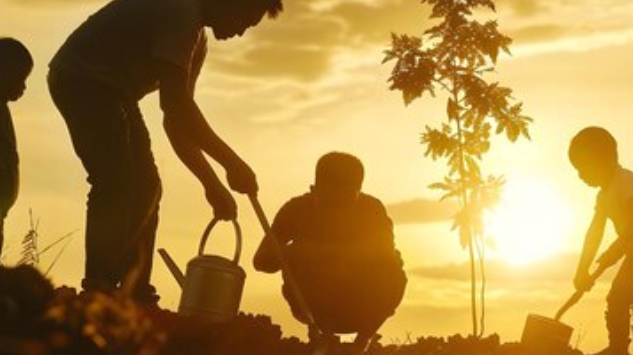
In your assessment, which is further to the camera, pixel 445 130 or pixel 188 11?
pixel 445 130

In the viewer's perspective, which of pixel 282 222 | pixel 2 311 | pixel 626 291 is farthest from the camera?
pixel 626 291

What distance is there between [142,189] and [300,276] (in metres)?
1.41

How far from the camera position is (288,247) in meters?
7.76

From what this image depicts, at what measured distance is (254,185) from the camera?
6641 millimetres

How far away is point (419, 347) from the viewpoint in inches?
319

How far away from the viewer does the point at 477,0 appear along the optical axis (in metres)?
13.8

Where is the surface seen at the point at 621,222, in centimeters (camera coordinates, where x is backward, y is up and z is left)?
(-934, -35, -238)

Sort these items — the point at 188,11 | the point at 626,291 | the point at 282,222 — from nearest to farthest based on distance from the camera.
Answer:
the point at 188,11, the point at 282,222, the point at 626,291

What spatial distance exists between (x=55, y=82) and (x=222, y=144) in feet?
3.49

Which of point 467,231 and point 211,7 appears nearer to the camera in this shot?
point 211,7

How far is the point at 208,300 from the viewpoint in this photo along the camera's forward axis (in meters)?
6.60

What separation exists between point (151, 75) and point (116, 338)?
3.08 m

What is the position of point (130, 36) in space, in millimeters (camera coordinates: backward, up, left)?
(-6743, 797, 1053)

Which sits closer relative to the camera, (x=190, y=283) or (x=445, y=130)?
(x=190, y=283)

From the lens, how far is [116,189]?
6.76 meters

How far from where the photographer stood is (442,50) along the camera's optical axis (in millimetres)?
13628

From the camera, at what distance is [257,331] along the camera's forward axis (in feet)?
21.4

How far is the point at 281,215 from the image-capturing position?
7.88 metres

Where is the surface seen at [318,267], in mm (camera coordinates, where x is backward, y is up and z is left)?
(-7680, -577, -11)

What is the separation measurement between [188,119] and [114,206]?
652 mm

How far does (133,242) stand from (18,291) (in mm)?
2262

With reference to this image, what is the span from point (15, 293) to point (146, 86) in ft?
8.76
